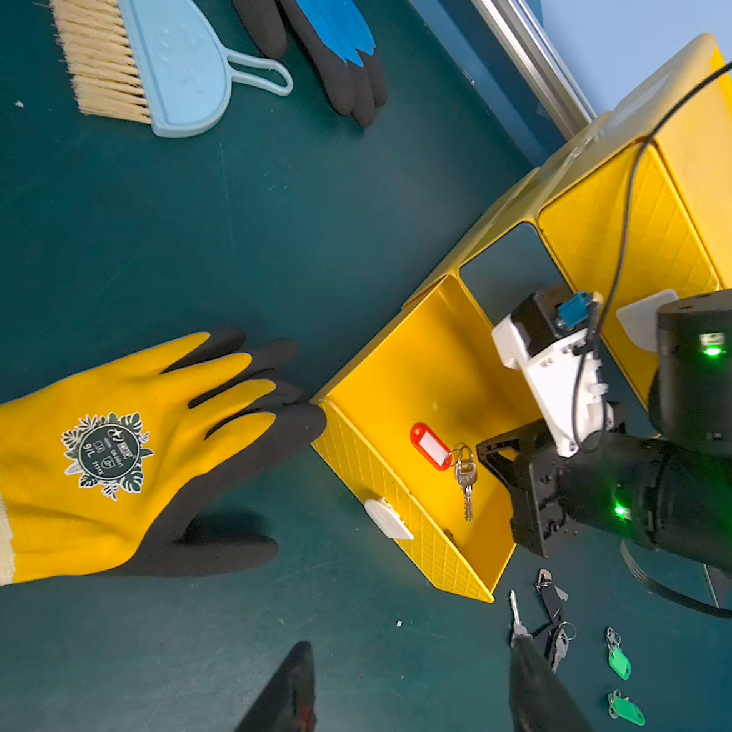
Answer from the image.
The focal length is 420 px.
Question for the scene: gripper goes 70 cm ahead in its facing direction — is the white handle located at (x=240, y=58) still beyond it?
no
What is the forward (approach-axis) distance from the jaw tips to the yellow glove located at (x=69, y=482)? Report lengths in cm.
It's 10.0 cm.
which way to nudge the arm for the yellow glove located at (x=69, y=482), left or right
For the yellow glove located at (x=69, y=482), it's left.
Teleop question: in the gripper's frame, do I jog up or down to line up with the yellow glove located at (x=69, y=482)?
You'd move down.
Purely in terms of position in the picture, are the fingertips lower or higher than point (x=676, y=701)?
The fingertips are higher in the picture.
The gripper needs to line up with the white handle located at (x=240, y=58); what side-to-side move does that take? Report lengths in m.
Something like 0.131 m to the left.
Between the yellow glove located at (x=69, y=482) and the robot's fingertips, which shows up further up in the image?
The yellow glove located at (x=69, y=482) is further up in the image.
